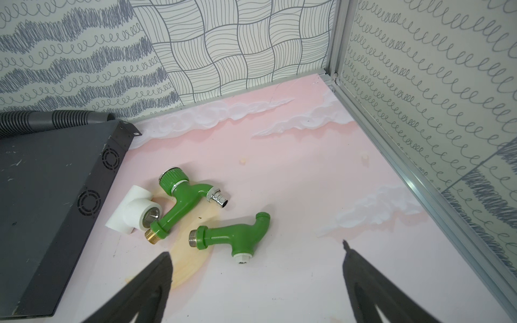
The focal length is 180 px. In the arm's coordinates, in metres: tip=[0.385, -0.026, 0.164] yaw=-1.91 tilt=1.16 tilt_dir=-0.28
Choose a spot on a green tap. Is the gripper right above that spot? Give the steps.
Green tap: at (241, 236)
Where the gripper would land: (273, 293)
Gap right in the image ≈ -0.036 m
Gap up in the image ≈ 0.054 m
Image right, in the arm's axes = (cos(yaw), sin(yaw)) = (cos(-1.91), sin(-1.91)) = (-0.333, -0.943)
Image up, in the arm's axes = (-sin(yaw), cos(yaw)) = (0.943, -0.333)
Move = gap right × image right + gap up × image up = -0.036 × (-0.333, -0.943) + 0.054 × (0.943, -0.333) = (0.063, 0.016) m
New position = tip + move = (0.385, -0.026) + (0.063, 0.016) = (0.448, -0.010) m
Distance to move = √(0.063² + 0.016²) = 0.065 m
Lined up (within 0.02 m)? 0.065 ≥ 0.02, so no
